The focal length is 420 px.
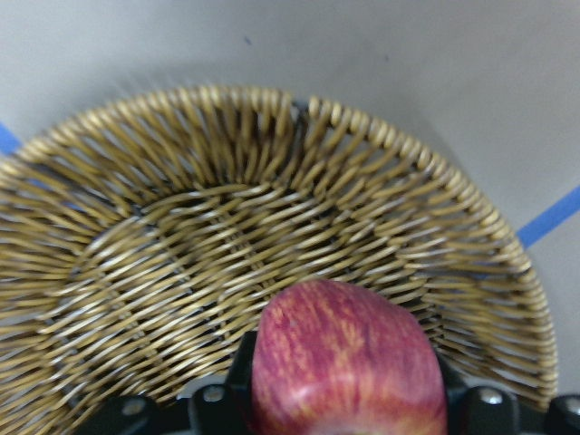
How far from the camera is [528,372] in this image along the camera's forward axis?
0.199 metres

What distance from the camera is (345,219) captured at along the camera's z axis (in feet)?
0.661

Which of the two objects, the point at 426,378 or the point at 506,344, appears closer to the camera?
the point at 426,378

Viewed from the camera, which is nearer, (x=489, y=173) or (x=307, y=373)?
(x=307, y=373)

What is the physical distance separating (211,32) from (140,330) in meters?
0.149

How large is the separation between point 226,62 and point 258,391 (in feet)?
0.497

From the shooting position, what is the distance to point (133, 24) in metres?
0.197

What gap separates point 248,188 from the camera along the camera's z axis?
0.198 m

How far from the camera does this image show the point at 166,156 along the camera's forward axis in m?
0.182

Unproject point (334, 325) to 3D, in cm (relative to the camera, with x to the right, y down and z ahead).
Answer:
(1.1, 3.0, 11.4)

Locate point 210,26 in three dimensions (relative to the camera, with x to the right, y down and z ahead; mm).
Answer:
(-39, -90, 198)

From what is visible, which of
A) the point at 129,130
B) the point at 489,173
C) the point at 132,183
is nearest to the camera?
the point at 129,130

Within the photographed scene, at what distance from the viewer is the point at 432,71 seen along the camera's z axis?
20.1 cm

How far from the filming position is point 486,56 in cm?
20.0

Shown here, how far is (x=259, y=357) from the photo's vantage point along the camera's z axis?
0.376ft

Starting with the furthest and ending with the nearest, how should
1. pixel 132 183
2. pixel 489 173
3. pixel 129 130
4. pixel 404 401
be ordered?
pixel 489 173, pixel 132 183, pixel 129 130, pixel 404 401

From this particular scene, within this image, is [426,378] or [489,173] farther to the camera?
[489,173]

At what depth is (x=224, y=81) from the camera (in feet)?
0.666

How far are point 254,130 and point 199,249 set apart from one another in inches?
2.63

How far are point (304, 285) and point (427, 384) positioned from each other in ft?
0.153

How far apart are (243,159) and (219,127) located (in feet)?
0.068

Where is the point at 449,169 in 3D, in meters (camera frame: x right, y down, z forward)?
(0.065, -0.020, 0.177)

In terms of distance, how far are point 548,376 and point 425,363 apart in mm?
123
